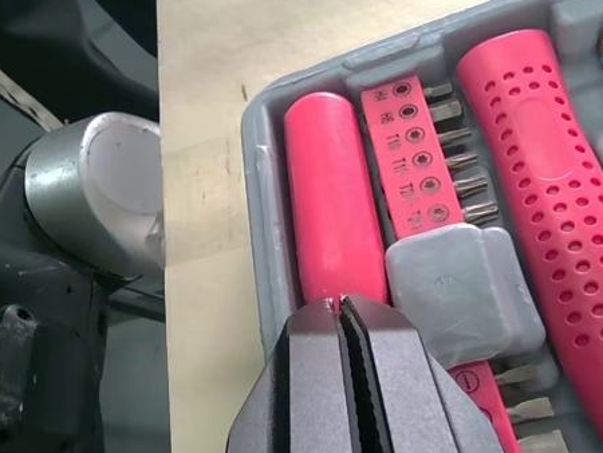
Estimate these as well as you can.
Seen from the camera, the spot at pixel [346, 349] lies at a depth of 0.073 m.
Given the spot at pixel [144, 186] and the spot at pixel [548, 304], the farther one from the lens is the spot at pixel [144, 186].
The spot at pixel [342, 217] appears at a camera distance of 0.126 m.
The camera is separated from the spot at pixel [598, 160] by 0.125 m.
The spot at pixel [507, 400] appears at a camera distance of 0.107 m.
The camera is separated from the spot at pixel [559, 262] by 0.110 m.
